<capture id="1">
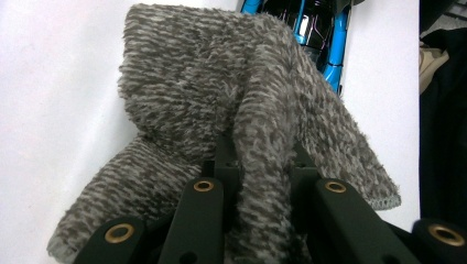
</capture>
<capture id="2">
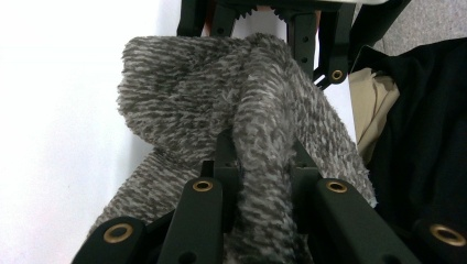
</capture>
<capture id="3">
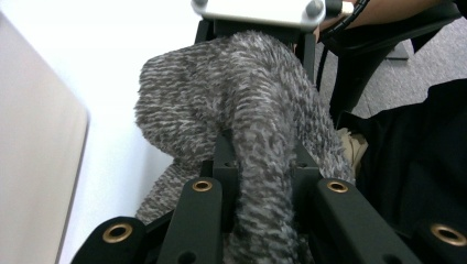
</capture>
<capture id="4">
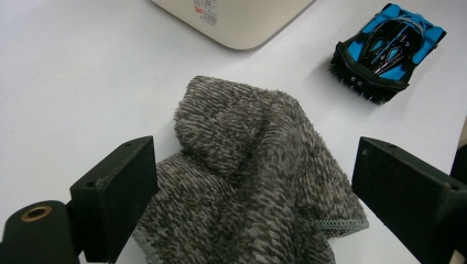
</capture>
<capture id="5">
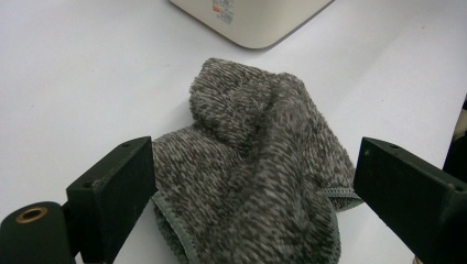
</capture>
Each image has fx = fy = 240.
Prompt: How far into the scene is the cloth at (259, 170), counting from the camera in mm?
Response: 105

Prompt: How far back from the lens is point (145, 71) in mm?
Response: 235

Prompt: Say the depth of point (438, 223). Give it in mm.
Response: 65

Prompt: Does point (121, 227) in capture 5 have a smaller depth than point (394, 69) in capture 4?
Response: yes

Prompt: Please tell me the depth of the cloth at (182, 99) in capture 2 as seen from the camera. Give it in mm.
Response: 101

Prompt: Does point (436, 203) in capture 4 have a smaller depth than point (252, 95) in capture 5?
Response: yes

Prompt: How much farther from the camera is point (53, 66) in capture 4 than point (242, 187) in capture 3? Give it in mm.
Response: 153

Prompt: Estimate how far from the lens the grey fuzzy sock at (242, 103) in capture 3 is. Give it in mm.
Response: 86

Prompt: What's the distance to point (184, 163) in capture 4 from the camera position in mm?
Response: 148

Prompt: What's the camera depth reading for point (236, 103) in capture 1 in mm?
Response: 93

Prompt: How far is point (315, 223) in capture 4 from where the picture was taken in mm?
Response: 137

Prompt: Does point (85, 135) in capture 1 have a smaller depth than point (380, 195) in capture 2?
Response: yes

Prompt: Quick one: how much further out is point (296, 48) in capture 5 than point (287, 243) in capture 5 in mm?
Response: 180

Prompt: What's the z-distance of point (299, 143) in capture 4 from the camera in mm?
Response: 127

